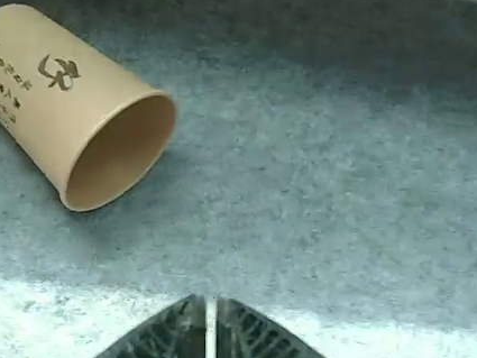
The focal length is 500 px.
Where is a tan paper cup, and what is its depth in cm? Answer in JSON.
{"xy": [90, 124], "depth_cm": 21.1}
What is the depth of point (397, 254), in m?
0.302
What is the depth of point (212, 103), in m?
0.307
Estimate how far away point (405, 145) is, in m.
0.326
